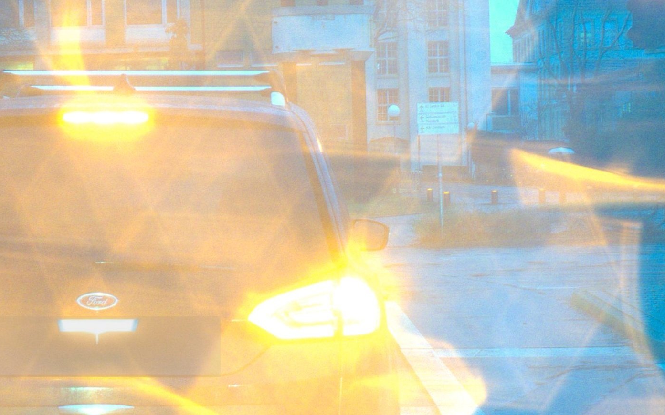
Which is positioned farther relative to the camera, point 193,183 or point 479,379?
point 479,379

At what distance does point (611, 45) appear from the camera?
12619mm

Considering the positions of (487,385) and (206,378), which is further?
(487,385)

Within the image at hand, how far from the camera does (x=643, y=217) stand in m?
12.6

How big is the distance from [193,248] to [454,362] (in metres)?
8.16

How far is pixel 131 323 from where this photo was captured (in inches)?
186

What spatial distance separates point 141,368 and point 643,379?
329 inches

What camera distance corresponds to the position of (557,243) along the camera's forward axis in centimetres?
1262

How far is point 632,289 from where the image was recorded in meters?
12.6

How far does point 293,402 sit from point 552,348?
322 inches

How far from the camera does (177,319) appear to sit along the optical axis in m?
4.72

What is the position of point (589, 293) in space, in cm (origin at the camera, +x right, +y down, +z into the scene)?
(197, 66, 1260)

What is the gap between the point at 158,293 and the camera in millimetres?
4672

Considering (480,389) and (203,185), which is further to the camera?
(480,389)

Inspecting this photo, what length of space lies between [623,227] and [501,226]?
0.93m

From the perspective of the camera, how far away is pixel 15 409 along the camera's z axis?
15.4 ft

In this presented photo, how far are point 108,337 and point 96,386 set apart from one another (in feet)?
0.47

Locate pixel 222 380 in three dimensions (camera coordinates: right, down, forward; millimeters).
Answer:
(-313, 488, 4641)

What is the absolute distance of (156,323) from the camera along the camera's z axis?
4.75m

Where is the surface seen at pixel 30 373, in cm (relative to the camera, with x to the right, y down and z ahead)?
(-87, 48, 470)

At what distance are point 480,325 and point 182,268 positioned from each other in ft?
26.5
